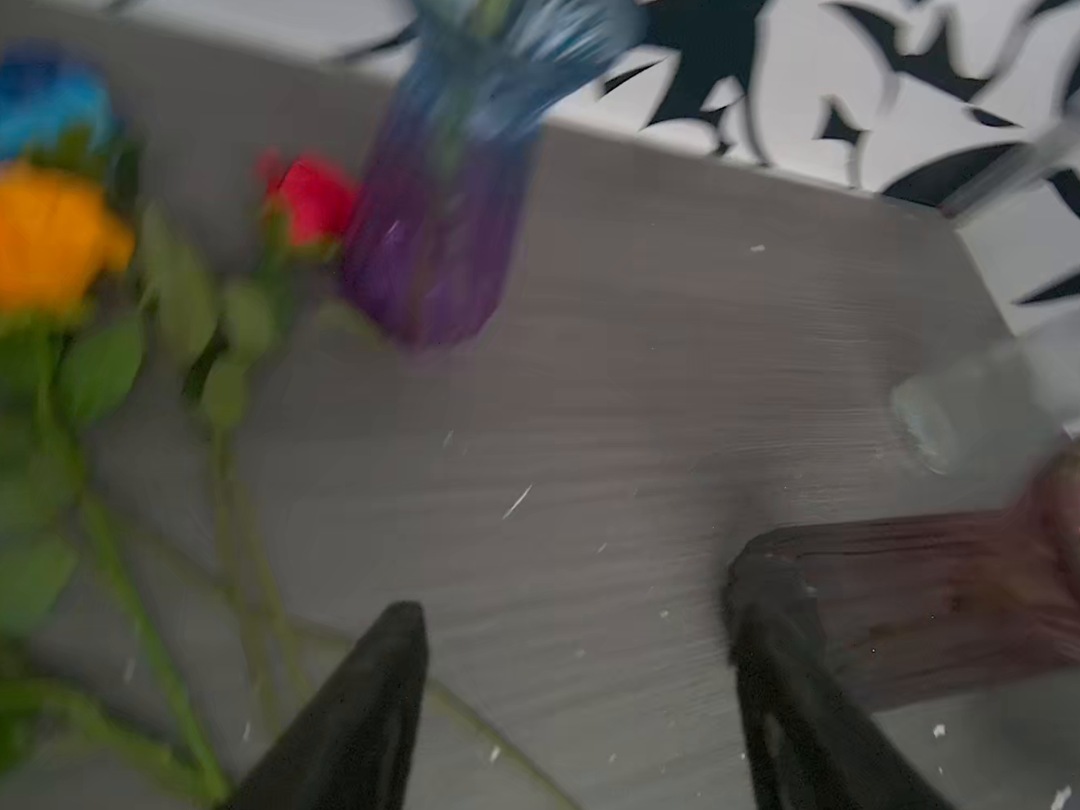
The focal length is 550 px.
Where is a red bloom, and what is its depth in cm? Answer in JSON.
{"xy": [311, 195], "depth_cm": 33.6}
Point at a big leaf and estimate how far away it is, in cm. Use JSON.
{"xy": [0, 591], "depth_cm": 23.3}
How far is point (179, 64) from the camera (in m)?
0.408
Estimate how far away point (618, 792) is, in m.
0.293
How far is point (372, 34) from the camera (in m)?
0.464
